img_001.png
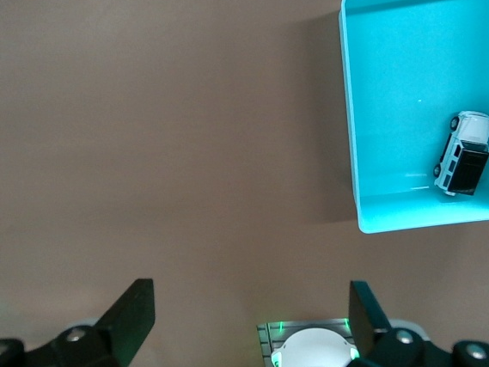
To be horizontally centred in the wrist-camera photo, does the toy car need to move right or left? left
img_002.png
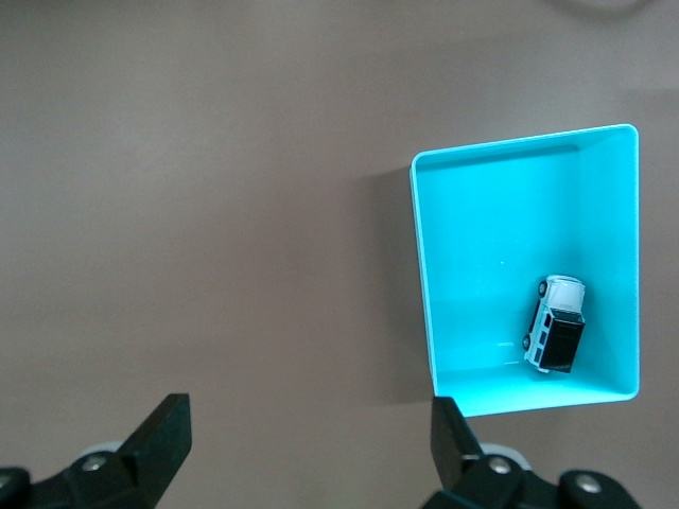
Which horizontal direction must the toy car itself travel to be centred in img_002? left
